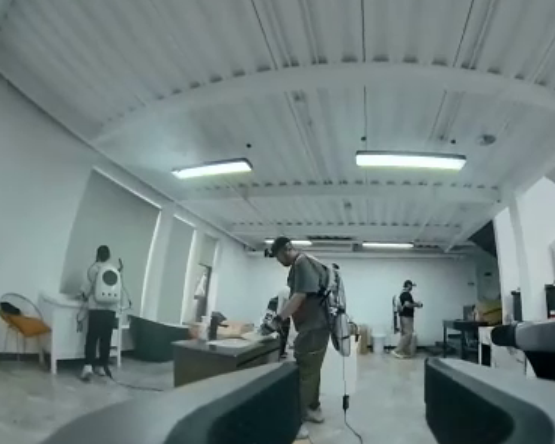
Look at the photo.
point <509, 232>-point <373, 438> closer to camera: point <373, 438>
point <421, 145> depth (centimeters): 220
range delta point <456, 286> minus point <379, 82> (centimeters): 254
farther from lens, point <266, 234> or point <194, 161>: point <266, 234>
